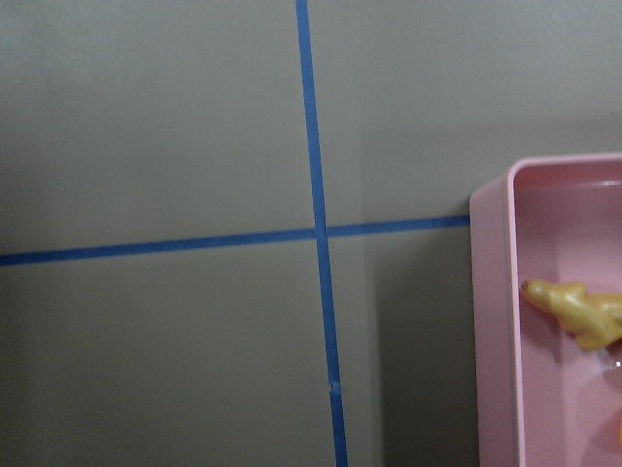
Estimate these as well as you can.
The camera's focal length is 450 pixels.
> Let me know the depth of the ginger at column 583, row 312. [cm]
Roughly 35.3 cm from the viewpoint.
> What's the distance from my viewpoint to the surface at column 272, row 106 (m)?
Approximately 0.391 m.
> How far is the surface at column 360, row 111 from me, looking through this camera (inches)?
15.4 in.
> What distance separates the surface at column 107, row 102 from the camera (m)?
Somewhere near 0.393 m.
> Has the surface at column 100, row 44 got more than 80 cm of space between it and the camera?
no
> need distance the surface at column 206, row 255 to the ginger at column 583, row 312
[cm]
The distance is about 31.0 cm.
